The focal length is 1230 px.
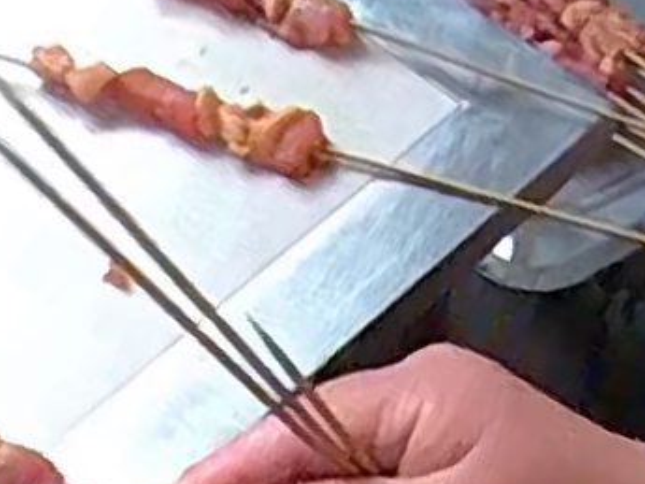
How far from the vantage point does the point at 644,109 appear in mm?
647

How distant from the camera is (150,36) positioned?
1.483ft

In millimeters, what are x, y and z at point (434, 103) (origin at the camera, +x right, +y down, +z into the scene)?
(39, -48, 425)

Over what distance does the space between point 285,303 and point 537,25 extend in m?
0.352

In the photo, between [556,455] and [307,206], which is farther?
[307,206]

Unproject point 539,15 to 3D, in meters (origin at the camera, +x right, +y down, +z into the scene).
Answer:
(0.121, -0.126, 0.683)

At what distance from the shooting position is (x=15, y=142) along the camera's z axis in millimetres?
417

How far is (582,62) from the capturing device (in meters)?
0.662

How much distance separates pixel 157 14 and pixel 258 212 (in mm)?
97

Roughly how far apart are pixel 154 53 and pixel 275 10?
1.87 inches

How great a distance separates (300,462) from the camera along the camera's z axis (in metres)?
0.314

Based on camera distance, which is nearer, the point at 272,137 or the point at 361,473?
the point at 361,473

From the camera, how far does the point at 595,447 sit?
32.4cm

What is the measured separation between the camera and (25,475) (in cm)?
29.2

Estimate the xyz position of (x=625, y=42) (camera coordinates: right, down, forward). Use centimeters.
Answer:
(16.1, -10.7, 65.2)

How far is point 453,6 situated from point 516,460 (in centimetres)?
19.6

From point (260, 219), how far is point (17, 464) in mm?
139

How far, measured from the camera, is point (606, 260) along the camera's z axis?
0.598 metres

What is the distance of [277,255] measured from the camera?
398 millimetres

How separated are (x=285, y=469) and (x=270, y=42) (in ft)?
0.592
